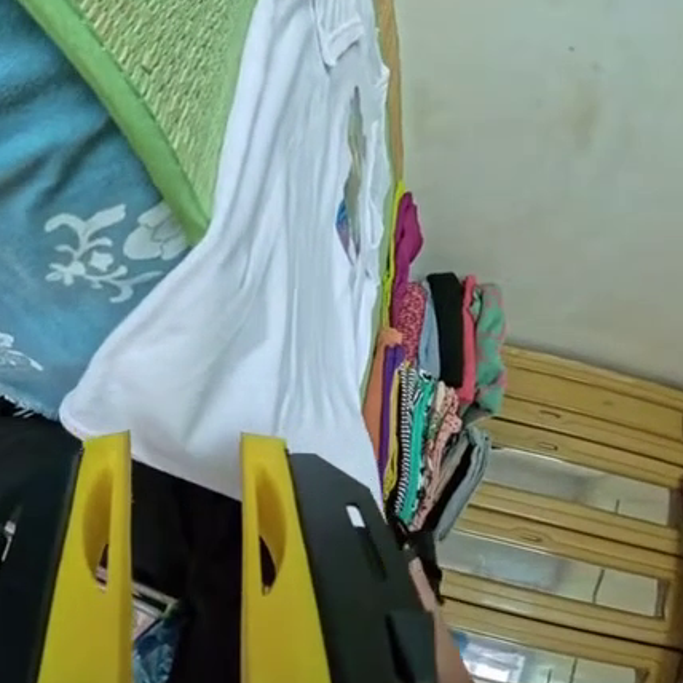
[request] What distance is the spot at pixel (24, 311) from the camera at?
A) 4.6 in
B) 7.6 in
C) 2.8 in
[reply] B
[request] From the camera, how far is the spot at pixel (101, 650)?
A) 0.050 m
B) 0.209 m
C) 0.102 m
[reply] A
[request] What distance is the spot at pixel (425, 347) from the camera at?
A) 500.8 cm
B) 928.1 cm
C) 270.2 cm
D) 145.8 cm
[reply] D
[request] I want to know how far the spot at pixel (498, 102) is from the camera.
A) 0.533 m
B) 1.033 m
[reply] B
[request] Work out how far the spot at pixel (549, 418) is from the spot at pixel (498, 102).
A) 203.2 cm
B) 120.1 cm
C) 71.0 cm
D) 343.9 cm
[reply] B
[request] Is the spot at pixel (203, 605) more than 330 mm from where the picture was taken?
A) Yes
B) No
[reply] B
